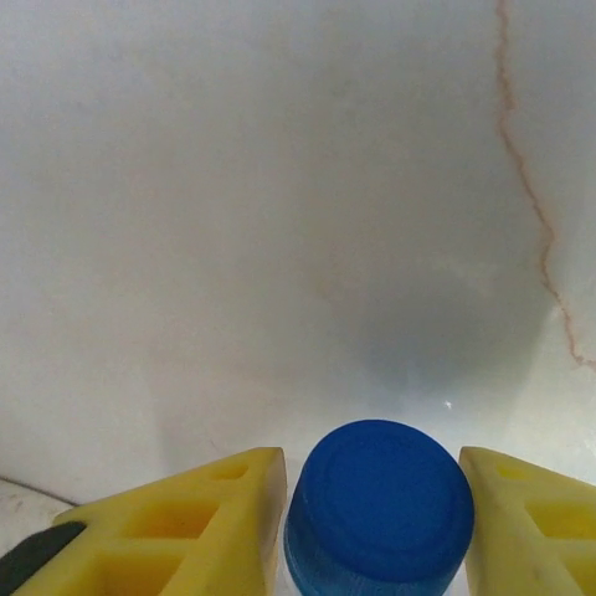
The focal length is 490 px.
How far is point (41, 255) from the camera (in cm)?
10.2
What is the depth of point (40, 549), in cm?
5.8
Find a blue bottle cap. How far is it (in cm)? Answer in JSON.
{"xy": [379, 503], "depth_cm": 7.5}
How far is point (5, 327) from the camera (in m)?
0.120
